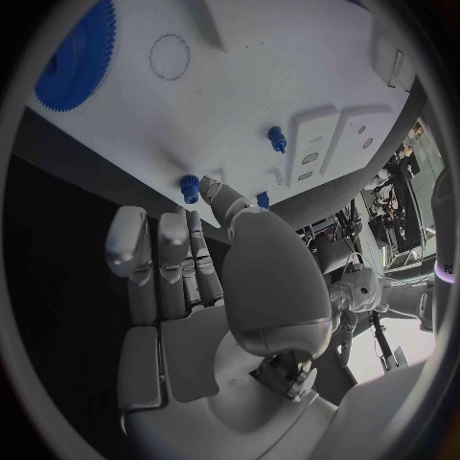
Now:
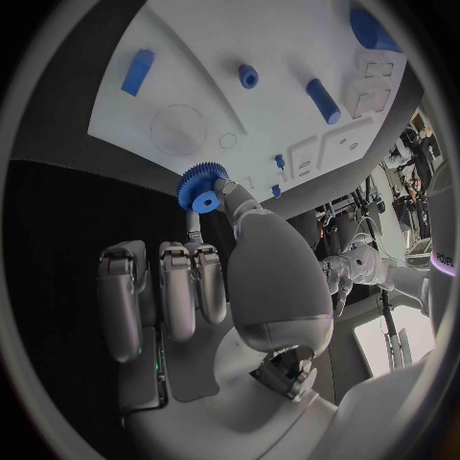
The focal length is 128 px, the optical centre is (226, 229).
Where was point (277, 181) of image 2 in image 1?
[266, 186]
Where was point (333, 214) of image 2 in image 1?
[312, 236]
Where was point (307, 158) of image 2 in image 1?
[315, 146]
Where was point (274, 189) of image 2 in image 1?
[260, 198]
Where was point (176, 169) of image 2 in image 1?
[82, 133]
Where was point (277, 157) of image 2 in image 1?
[272, 132]
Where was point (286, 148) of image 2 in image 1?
[290, 114]
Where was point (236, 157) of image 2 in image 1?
[193, 112]
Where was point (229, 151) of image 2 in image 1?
[178, 92]
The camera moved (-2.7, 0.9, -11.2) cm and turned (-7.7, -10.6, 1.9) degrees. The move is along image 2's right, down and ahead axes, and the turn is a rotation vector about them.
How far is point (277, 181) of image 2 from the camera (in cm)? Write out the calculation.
In image 1: (266, 186)
Lens distortion: too large to triangulate
Estimated depth ≈ 27.9 cm
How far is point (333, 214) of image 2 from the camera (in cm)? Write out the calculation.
In image 1: (312, 236)
Lens distortion: too large to triangulate
Estimated depth ≈ 116.3 cm
